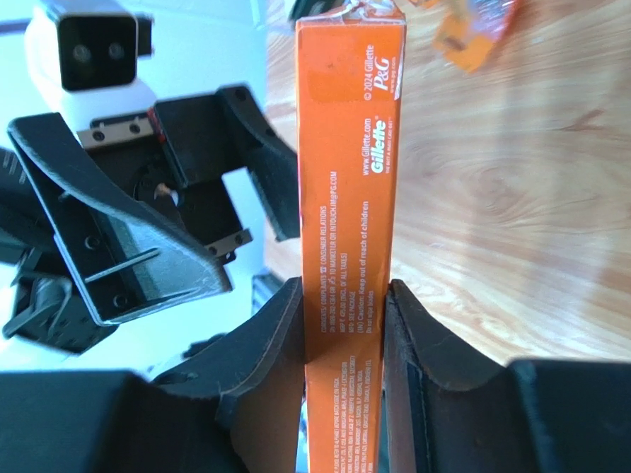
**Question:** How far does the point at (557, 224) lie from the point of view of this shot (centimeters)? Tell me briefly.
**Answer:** The point at (557, 224) sits 24.4 centimetres from the camera.

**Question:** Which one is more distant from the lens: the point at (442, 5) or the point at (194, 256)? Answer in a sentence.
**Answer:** Of the point at (442, 5) and the point at (194, 256), the one farther from the camera is the point at (442, 5).

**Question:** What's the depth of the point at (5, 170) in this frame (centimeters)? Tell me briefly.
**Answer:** The camera depth at the point at (5, 170) is 27.5 centimetres.

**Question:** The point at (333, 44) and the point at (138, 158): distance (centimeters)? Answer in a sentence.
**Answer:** A straight line from the point at (333, 44) to the point at (138, 158) would be 19.4 centimetres long.

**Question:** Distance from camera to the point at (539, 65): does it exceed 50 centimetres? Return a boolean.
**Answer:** false

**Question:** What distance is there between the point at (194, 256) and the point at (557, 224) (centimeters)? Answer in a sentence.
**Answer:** The straight-line distance between the point at (194, 256) and the point at (557, 224) is 19.2 centimetres.

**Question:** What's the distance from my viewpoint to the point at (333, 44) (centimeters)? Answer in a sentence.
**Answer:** From the lens, the point at (333, 44) is about 9.5 centimetres away.

